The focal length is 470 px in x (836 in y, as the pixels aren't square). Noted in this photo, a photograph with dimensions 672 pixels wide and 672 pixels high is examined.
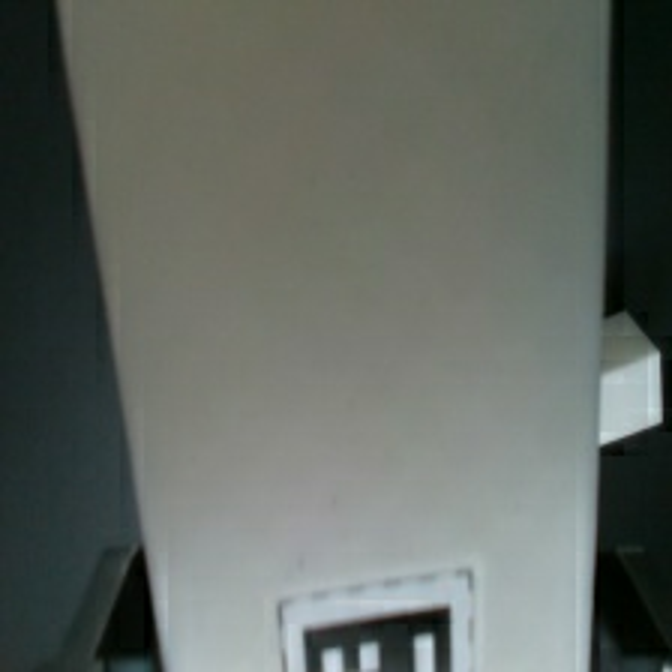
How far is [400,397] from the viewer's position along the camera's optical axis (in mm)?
50

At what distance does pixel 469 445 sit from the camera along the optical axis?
0.051 m

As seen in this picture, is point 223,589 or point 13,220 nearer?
point 223,589

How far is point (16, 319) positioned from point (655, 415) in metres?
0.306

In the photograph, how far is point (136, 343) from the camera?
49 millimetres

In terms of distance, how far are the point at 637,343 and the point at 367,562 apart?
21.0cm

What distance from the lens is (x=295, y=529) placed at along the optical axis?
5.3 cm

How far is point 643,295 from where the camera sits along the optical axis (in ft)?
0.766

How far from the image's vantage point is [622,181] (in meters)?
0.223

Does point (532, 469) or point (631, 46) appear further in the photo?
point (631, 46)

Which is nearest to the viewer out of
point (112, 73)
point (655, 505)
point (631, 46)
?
point (112, 73)

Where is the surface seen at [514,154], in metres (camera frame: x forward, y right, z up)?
(0.046, 0.017, 0.010)

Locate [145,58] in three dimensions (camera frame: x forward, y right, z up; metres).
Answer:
(0.045, -0.018, 0.014)

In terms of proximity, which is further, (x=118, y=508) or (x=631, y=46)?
(x=118, y=508)

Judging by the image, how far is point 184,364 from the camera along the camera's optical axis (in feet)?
0.162

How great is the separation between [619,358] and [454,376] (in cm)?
20.0

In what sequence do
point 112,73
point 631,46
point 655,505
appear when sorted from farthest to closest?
point 655,505, point 631,46, point 112,73

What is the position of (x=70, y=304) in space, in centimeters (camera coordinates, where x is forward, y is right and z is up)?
(23.7, -13.5, 0.7)

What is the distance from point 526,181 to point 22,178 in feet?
0.809

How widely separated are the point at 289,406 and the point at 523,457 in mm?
25

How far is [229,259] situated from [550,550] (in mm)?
39

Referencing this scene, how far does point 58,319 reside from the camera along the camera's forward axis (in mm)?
238

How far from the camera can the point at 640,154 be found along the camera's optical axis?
0.220 meters
